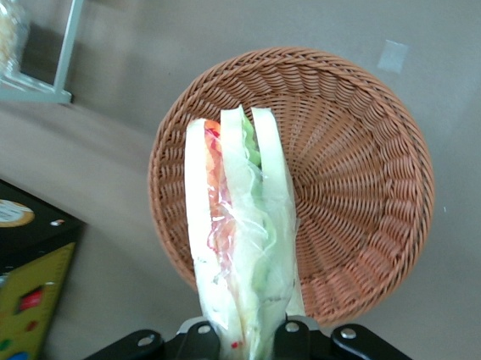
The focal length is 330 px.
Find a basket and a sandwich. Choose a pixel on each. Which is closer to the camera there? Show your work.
Basket: pixel (356, 185), depth ≈ 36.2 cm
Sandwich: pixel (237, 234), depth ≈ 13.3 cm
Comparison: 13.3 < 36.2
Closer: sandwich
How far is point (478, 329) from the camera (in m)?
0.38
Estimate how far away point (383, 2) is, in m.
0.34
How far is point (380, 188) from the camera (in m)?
0.36
